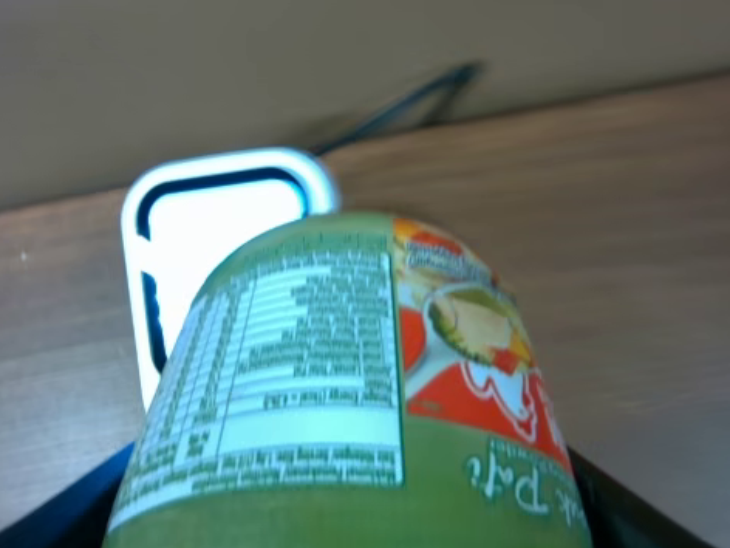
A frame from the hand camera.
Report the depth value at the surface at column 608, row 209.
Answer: About 28.9 centimeters.
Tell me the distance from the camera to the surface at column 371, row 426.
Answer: About 6.0 centimeters.
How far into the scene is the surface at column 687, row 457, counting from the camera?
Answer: About 24.4 centimeters.
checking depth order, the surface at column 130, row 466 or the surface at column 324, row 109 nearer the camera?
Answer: The surface at column 130, row 466.
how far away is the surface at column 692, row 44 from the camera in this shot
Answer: About 28.3 centimeters.
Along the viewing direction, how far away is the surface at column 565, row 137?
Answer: About 30.7 centimeters.
